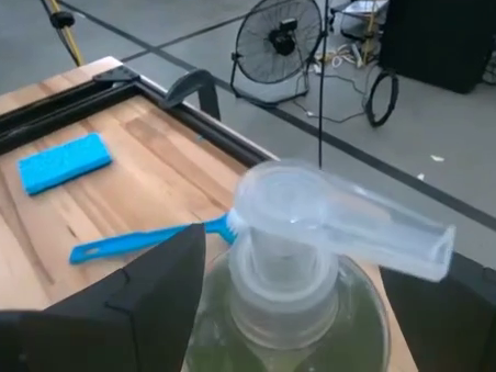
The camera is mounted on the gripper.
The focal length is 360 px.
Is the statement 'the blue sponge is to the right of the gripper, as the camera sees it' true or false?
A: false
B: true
A
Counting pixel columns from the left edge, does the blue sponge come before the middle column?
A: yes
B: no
A
